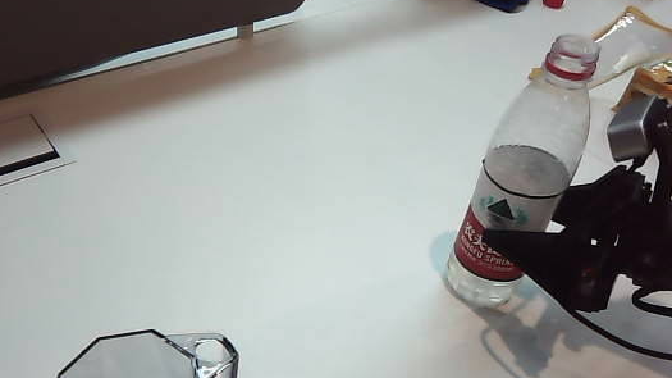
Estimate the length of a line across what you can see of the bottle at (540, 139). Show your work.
Real size ≈ 22.5 cm
Opposite edges: (462, 297), (591, 39)
Size in pixels = sqrt((591 - 462)^2 + (297 - 39)^2) = 288 px
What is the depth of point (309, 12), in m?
0.897
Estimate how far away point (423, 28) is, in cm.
88.0
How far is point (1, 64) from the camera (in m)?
0.650
